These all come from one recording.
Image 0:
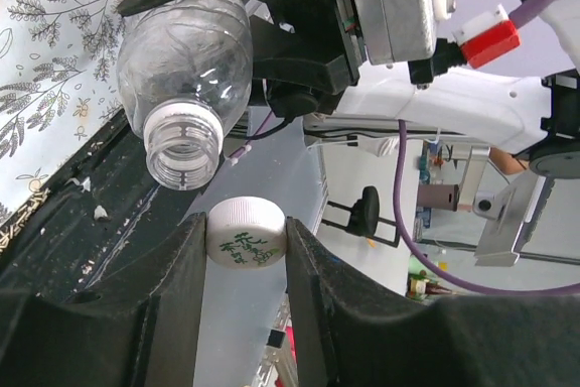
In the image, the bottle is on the left.
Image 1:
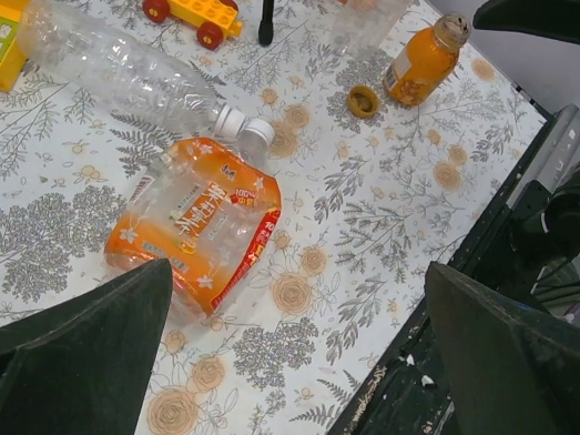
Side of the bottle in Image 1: right.
